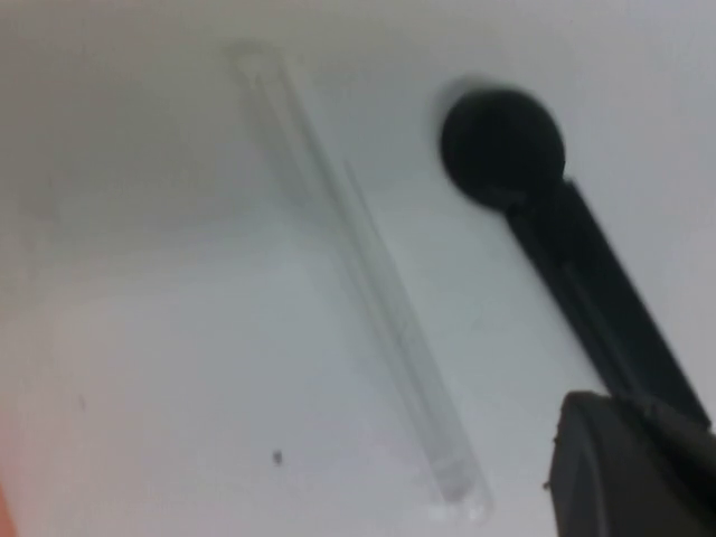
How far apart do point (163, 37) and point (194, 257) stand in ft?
0.211

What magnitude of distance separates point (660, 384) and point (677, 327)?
23 mm

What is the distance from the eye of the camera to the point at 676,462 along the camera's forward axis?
0.297 feet

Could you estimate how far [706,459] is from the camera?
8.9 centimetres

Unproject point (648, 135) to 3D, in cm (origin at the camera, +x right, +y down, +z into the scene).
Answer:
(10.5, -5.0, 24.1)

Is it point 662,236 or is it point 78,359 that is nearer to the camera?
point 78,359

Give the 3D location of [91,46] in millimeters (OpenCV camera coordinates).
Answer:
(-71, -63, 186)

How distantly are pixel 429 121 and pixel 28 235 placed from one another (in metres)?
0.120

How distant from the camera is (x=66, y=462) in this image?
16.4 cm

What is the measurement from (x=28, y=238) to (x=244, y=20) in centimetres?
8.8

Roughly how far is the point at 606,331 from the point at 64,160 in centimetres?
16.6

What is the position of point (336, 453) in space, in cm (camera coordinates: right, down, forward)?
(-0.4, 4.8, 18.4)

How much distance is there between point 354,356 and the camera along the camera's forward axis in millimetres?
191

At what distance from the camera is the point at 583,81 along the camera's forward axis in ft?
0.778

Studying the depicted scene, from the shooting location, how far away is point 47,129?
0.584 ft

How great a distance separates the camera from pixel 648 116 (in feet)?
0.798

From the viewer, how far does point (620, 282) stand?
0.723ft

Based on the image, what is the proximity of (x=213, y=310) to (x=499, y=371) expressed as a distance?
87 mm

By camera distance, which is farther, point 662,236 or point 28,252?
point 662,236

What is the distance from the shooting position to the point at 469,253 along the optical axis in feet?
0.686
